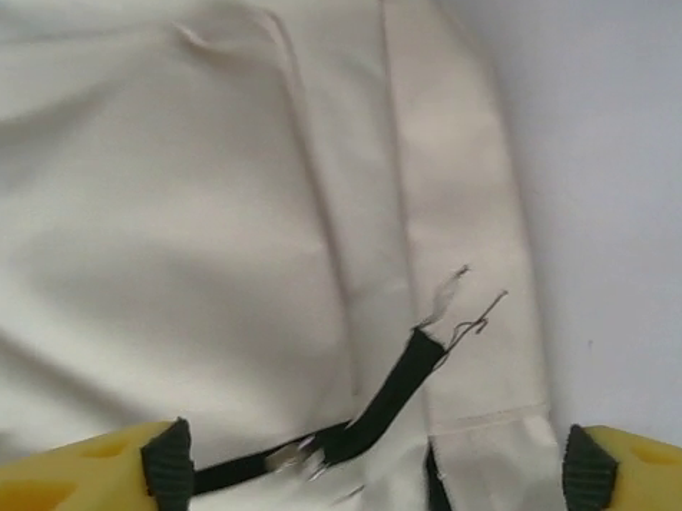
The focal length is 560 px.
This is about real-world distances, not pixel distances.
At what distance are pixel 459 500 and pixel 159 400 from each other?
0.12m

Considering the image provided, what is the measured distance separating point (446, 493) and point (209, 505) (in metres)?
0.09

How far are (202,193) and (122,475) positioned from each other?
146 mm

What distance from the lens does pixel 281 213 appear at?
0.21m

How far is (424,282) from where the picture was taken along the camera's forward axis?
21.6cm

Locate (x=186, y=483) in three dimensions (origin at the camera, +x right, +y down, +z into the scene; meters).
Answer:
(-0.026, 0.039, 0.098)

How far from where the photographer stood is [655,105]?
221 mm

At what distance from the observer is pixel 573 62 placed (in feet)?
0.75

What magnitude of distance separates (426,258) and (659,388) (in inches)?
4.35

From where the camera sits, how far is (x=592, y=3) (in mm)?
227

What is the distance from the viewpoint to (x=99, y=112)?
222mm

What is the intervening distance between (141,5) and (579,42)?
0.18 metres

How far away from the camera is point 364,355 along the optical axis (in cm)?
21.4

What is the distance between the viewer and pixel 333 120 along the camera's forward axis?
210mm

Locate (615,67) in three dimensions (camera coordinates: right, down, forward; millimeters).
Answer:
(113, -78, 225)

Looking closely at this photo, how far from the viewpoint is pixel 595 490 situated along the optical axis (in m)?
0.08

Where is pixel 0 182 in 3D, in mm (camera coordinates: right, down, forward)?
(-134, -29, 228)

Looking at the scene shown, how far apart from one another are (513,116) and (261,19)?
11.0cm
